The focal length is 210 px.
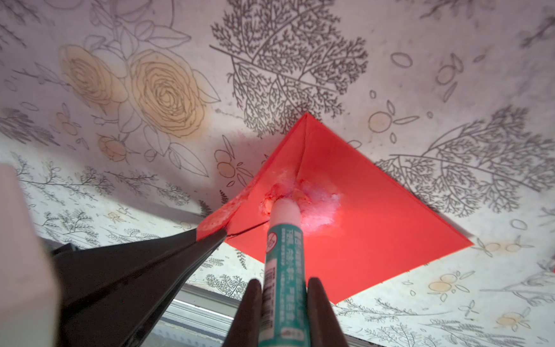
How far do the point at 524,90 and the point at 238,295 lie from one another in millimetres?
224

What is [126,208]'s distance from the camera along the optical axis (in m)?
0.17

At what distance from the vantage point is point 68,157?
0.476ft

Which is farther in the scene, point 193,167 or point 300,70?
point 193,167

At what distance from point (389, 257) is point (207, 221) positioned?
10.7cm

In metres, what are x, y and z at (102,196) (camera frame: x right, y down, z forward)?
(-0.130, 0.016, 0.163)

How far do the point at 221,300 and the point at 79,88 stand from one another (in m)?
0.19

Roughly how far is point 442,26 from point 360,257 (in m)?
0.11

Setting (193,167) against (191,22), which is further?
(193,167)

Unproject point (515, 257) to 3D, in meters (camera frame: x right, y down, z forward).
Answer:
(0.127, 0.042, 0.111)

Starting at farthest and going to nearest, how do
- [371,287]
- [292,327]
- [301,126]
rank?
[371,287], [301,126], [292,327]

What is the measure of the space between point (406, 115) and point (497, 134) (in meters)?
0.04

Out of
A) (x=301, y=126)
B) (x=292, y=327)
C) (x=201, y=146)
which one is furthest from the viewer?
(x=201, y=146)

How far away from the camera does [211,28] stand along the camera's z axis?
0.08 m

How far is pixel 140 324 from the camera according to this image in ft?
0.29

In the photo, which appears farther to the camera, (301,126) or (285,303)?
(301,126)

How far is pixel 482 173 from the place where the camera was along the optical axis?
0.09 m

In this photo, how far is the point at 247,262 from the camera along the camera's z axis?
0.17m

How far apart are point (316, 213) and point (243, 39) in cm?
8.3

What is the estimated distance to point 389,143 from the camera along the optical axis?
92 mm

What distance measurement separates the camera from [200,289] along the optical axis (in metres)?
0.21

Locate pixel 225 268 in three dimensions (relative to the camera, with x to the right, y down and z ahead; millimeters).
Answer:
(-44, 75, 184)

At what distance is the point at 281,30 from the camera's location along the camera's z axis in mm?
78
